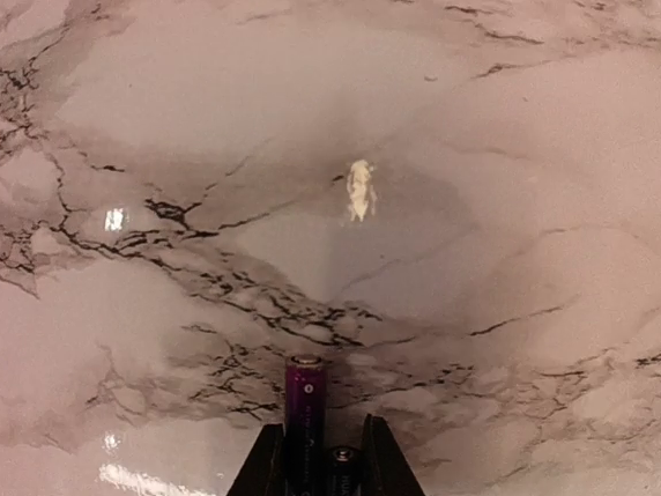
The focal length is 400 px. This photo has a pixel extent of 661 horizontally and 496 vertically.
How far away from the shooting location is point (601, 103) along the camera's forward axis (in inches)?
3.59

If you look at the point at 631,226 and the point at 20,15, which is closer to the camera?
the point at 631,226

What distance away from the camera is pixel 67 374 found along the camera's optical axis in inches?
4.28

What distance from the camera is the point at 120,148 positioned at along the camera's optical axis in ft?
0.35

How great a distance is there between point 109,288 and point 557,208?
129 mm

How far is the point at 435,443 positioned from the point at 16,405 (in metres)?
0.15

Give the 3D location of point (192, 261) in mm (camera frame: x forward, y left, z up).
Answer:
(103, 37, -4)

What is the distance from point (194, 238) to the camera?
0.10 metres

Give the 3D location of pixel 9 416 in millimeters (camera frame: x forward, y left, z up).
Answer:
(113, 127, -69)

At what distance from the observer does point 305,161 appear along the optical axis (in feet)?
0.33

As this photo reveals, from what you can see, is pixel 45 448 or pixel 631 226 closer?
pixel 631 226

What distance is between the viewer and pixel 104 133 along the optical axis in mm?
107

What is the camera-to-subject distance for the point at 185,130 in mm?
104

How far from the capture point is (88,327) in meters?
0.11

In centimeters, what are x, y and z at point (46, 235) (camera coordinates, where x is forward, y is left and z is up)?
(11.0, 9.4, 0.4)

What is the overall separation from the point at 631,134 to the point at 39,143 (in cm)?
19.1

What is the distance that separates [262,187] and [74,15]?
106 millimetres

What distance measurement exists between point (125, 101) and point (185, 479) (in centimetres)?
11.9

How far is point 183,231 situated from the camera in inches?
4.08

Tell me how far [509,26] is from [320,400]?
11.3cm
